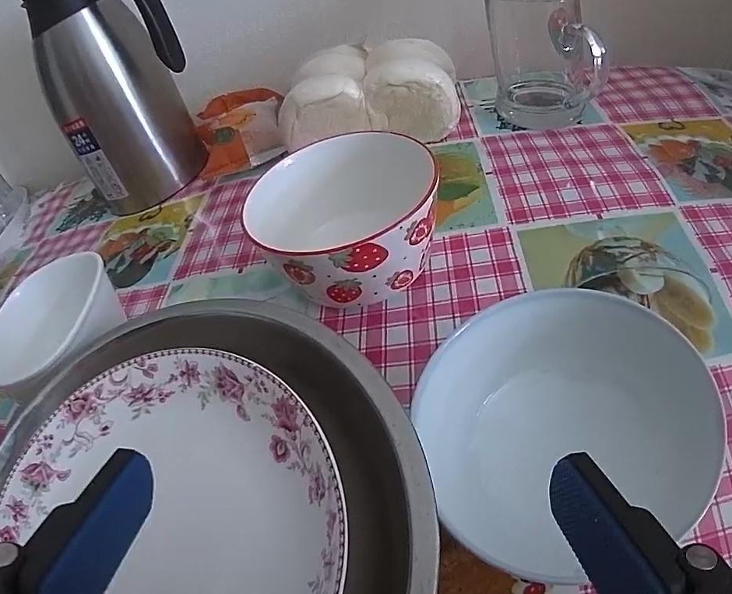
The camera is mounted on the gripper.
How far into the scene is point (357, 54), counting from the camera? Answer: ~15.9 in.
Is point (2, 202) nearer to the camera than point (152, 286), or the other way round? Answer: Point (152, 286).
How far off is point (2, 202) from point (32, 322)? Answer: ~15.0 in.
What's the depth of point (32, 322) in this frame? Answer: ~11.7 in.
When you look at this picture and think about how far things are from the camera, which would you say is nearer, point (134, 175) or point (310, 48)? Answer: Point (134, 175).
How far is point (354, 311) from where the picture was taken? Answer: ~11.0 in.
